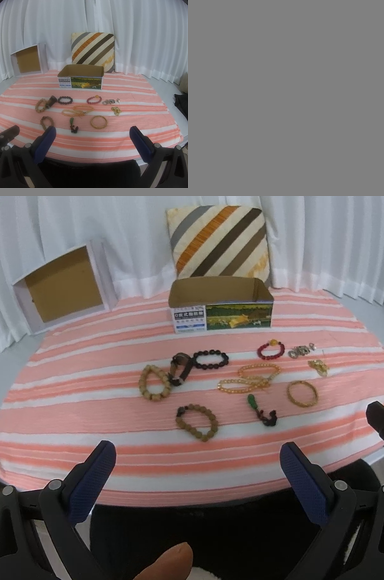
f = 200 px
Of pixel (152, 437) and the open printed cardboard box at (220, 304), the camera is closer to pixel (152, 437).
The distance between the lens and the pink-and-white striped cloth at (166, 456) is 0.285 m.
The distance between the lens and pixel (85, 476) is 0.070 m.
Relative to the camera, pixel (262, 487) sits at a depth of 0.236 m.
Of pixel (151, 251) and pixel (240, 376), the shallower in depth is pixel (240, 376).
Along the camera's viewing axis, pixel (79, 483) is 0.064 m out.
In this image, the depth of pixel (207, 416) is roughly 0.328 m.
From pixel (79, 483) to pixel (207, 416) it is 0.274 m.
